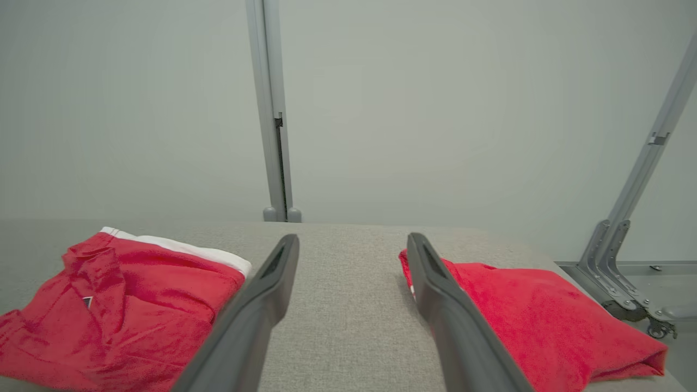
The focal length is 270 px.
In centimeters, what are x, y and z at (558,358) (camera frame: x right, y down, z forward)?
(17.0, 11.3, 21.0)

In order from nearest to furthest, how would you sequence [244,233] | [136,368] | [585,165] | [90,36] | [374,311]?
1. [136,368]
2. [374,311]
3. [244,233]
4. [90,36]
5. [585,165]

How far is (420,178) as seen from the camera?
0.754 meters

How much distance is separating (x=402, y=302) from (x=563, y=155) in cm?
74.0

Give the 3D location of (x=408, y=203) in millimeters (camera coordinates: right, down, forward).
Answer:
(177, -46, 788)

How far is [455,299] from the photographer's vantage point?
3.00 inches

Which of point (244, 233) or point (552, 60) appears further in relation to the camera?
point (552, 60)

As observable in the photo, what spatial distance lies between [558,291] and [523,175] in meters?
0.581

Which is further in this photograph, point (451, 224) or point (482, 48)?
point (451, 224)

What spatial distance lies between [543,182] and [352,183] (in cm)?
54.9

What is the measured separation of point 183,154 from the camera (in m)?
0.723

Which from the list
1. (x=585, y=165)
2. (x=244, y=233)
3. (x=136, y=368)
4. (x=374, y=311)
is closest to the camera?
(x=136, y=368)

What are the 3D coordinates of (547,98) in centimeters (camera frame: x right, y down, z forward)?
(50.4, -30.5, 66.2)

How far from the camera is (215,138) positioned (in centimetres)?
70.4

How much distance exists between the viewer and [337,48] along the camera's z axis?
24.30 inches

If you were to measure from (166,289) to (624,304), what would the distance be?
1.078m

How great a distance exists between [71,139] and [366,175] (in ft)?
2.682

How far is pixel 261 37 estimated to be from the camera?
60.9 centimetres

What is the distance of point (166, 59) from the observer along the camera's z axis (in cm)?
62.2

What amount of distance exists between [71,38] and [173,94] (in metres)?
0.265

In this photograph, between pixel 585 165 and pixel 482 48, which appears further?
pixel 585 165

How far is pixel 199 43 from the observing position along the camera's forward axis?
60.9cm

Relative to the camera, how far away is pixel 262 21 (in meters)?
0.596
